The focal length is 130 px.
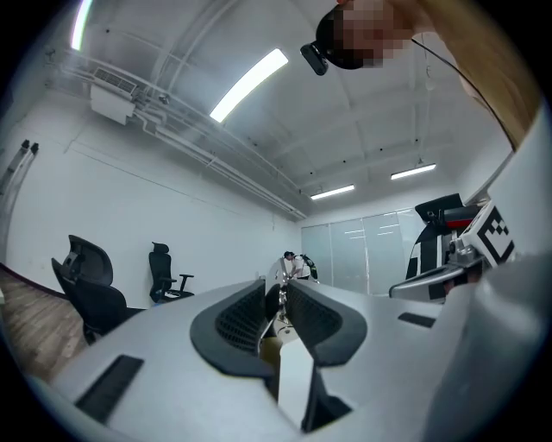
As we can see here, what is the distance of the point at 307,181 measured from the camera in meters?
4.124

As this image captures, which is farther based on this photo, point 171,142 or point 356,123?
point 356,123

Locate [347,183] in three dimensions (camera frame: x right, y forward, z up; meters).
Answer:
(2.497, 4.107, 1.255)

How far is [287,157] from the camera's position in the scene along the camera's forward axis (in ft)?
11.101

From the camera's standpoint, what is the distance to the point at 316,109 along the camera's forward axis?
204.3cm

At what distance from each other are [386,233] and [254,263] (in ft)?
12.645

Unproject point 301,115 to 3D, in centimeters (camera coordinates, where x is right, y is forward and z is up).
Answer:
(52.8, 219.4, 211.3)

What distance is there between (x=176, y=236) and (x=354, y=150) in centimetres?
445.5

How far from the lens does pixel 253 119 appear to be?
7.518 ft

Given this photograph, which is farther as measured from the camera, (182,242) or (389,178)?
(389,178)

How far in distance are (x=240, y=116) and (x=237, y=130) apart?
37.5 cm

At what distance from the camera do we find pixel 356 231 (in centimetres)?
371.3

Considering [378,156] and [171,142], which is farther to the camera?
[378,156]

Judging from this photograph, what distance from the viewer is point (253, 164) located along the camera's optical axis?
314.1 centimetres

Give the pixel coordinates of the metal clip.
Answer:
(280, 305)

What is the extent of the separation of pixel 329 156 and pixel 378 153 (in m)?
1.429

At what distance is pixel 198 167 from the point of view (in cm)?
232.4

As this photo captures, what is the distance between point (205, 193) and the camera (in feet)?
7.909
